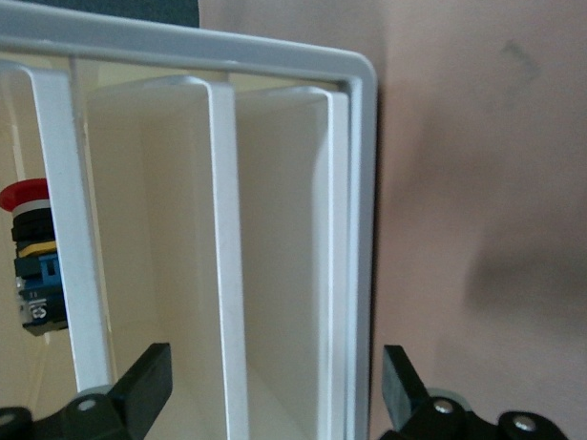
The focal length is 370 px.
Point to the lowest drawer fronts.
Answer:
(278, 251)

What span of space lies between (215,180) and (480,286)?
131 mm

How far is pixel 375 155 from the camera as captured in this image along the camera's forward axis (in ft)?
0.71

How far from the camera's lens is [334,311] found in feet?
0.75

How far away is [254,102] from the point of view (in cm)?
23.1

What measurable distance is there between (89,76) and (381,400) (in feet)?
0.79

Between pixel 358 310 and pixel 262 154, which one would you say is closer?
pixel 358 310

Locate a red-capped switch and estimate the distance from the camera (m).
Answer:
(30,256), 0.181 m

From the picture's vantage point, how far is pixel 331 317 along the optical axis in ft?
0.75

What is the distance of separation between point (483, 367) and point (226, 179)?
14.7 cm

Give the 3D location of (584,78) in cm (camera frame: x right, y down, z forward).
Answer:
(9.7, -4.7, 12.2)

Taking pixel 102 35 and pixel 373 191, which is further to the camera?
pixel 373 191

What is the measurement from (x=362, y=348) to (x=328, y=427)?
60mm

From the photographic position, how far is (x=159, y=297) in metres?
0.48

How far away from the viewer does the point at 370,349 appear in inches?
9.31

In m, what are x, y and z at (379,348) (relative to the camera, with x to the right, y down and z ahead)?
(0.054, 0.081, 0.229)

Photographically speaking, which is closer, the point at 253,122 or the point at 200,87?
the point at 200,87

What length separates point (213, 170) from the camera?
178mm

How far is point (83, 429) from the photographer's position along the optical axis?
3.78 inches
